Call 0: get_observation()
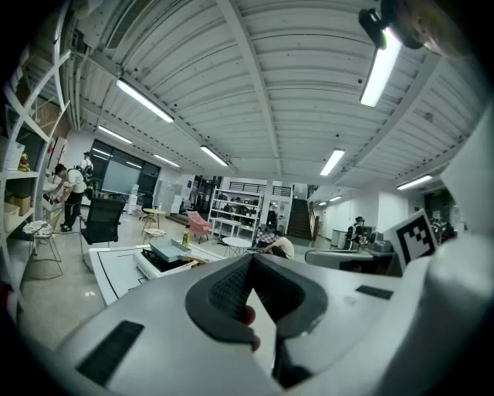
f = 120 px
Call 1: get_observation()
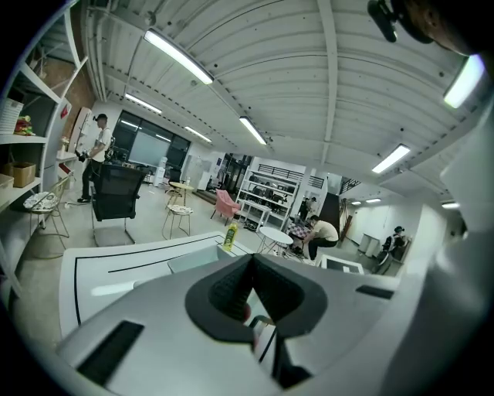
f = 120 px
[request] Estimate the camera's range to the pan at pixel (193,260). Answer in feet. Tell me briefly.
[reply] The pan at pixel (193,260) sits 0.8 feet from the camera.
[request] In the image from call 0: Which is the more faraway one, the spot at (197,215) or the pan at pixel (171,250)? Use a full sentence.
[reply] Between the spot at (197,215) and the pan at pixel (171,250), the object deeper in the scene is the spot at (197,215).
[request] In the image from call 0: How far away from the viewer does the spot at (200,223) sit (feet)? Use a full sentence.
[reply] The distance between the lens and the spot at (200,223) is 11.3 feet.
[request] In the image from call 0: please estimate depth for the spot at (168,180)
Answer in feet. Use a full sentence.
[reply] The spot at (168,180) appears at a camera distance of 15.2 feet.
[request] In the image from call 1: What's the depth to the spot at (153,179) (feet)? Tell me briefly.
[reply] The depth of the spot at (153,179) is 13.4 feet.
